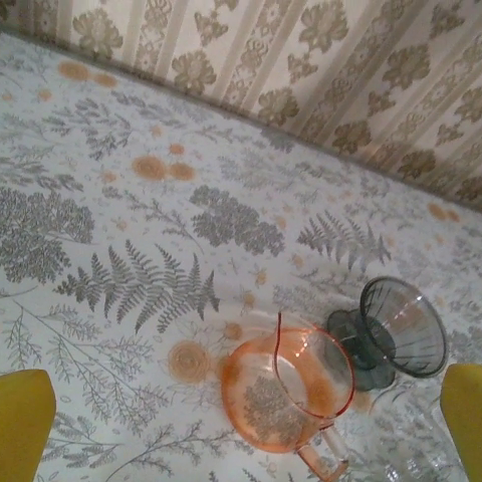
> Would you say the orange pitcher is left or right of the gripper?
Right for the orange pitcher.
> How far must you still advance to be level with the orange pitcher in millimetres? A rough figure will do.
225 mm along the approach axis.
